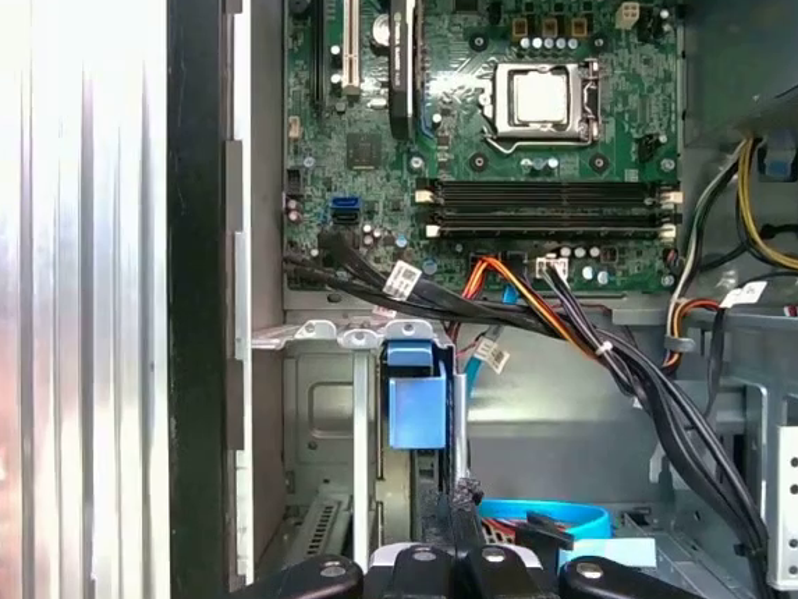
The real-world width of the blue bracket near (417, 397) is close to 0.022 m.
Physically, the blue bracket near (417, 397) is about 0.040 m in length.
